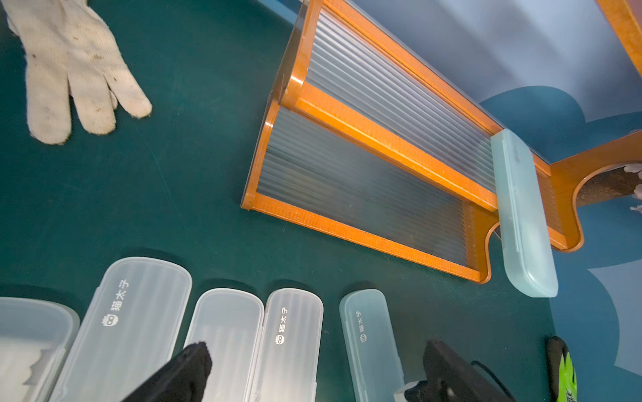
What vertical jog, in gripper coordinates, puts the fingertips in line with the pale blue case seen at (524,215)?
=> 3.0 cm down
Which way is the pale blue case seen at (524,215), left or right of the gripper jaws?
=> Right
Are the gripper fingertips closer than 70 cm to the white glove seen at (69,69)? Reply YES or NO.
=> YES
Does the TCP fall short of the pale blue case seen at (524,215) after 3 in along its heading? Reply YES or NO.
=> YES
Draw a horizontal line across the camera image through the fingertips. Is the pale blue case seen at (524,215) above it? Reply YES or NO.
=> YES
